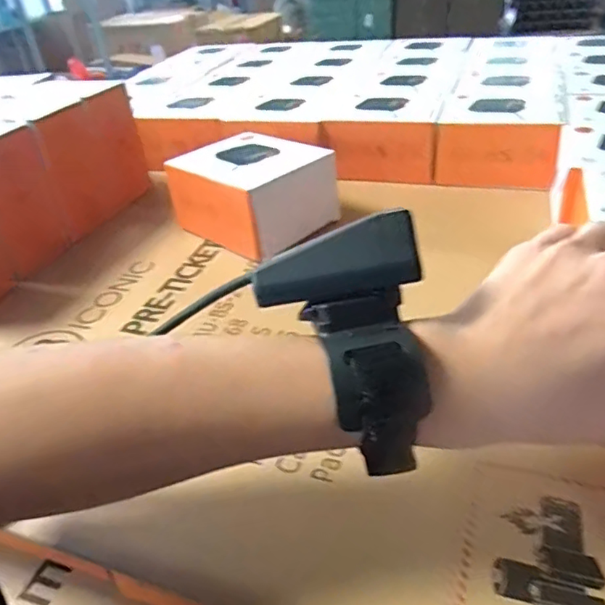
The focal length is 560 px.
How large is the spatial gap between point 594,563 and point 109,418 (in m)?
0.21

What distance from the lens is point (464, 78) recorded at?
0.63m

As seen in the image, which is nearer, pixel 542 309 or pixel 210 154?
pixel 542 309

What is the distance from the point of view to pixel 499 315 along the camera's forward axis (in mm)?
225

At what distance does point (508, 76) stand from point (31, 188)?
50.7 cm

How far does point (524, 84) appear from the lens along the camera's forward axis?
0.59m

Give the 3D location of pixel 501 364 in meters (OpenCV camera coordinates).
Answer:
(0.077, 0.024, 0.216)

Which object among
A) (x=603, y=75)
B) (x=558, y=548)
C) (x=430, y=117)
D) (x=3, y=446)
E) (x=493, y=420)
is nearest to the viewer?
(x=3, y=446)

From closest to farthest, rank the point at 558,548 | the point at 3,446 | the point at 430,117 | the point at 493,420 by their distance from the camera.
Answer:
the point at 3,446
the point at 493,420
the point at 558,548
the point at 430,117

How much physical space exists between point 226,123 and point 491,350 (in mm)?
443

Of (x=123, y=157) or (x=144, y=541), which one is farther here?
(x=123, y=157)

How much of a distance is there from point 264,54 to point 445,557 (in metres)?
0.78

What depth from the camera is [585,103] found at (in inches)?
20.78

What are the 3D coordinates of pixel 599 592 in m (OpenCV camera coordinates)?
(0.121, 0.118, 0.226)

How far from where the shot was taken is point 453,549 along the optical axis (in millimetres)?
245

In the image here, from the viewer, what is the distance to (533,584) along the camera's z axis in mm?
231

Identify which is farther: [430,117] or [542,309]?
[430,117]

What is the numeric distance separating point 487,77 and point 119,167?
411 mm

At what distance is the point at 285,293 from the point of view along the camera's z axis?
0.23m

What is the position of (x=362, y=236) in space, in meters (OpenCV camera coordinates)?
(0.025, -0.027, 0.228)

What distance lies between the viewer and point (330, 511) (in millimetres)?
268

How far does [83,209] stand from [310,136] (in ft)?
0.76

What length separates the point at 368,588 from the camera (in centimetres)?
23.7
